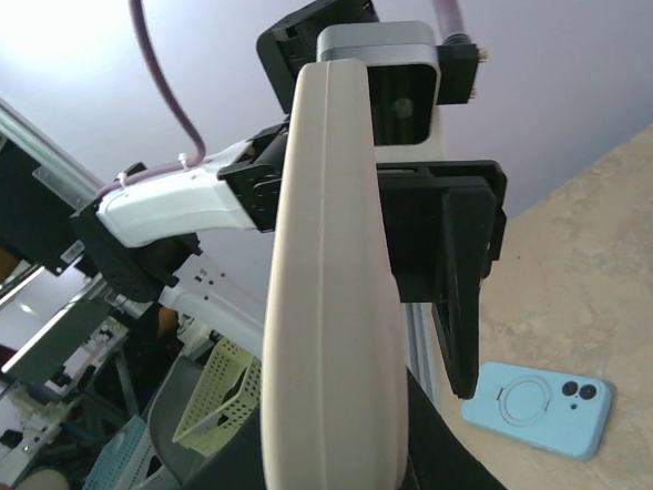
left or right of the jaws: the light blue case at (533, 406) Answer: right
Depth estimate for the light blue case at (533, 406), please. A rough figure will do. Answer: 43cm
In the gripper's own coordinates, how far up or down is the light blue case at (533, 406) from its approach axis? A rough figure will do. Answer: down by 28cm
